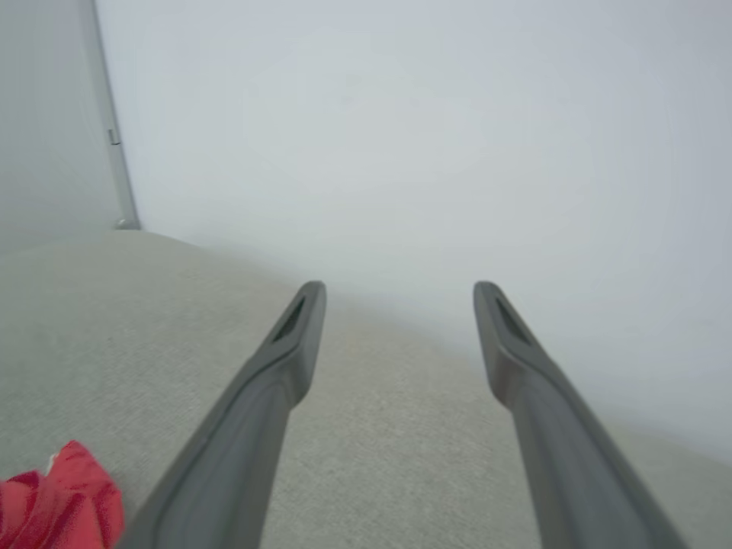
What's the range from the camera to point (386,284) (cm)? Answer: 64.3 centimeters.
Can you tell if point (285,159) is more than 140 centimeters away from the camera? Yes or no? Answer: No.
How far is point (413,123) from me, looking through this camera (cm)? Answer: 52.3 centimeters.
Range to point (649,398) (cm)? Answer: 47.5 centimeters.
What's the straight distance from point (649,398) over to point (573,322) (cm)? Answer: 14.3 centimeters.
